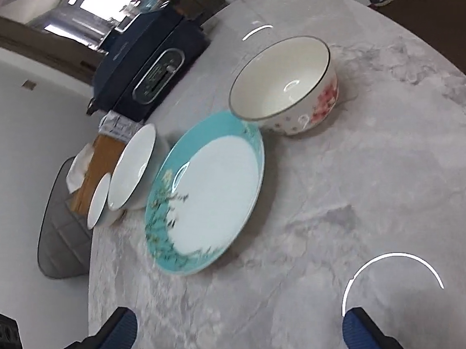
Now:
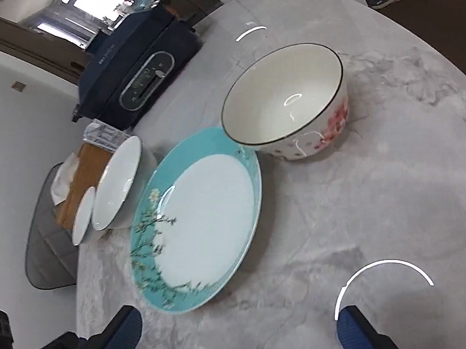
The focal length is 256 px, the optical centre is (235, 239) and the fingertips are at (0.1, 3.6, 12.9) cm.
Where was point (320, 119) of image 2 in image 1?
[311, 95]
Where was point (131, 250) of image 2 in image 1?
[146, 225]
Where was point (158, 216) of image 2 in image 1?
[171, 195]
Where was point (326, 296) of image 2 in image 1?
[323, 249]
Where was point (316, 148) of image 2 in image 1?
[310, 122]
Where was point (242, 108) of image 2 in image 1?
[247, 93]
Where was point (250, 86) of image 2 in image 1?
[253, 74]
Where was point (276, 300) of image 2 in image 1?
[278, 258]
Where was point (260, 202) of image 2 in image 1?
[263, 172]
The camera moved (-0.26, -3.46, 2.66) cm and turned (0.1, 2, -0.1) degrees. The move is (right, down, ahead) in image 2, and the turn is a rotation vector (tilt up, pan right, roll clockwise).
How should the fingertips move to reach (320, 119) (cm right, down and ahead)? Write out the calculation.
Match in image 1: (311, 95)
Lens distortion: too large to triangulate
Depth by eye: about 15.7 cm
Right of the camera: about 5.9 cm
Down from the camera: about -8.3 cm
From the fingertips = (right, down, depth) - fingertips = (5.9, -8.3, 15.7) - (0.1, 3.6, 12.9) = (5.8, -11.9, 2.8) cm
Is that point where the fingertips would close? no
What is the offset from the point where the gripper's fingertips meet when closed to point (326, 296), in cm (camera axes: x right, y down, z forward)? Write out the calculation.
Match in image 1: (323, 249)
Lens distortion: small
Corrected for the turn = (323, 249) rotated by (-0.1, -2, 0.1) degrees = (313, 249)
Shift in y = 249 - 296 = -47 px
Pixels from centre = 249 - 239 = 10 px
Depth = (focal length * move down - pixels from centre * move ahead) / shift = (256 * (-3.46) - 10 * 2.66) / (-47) = (-885.76 - 26.6) / (-47) = -912.36 / (-47) = 19.4 cm
Right of the camera: about 7.4 cm
Down from the camera: about 4.6 cm
From the fingertips = (right, down, depth) - fingertips = (7.4, 4.6, 19.4) - (0.1, 3.6, 12.9) = (7.3, 1.0, 6.5) cm
Is that point where the fingertips would close? no
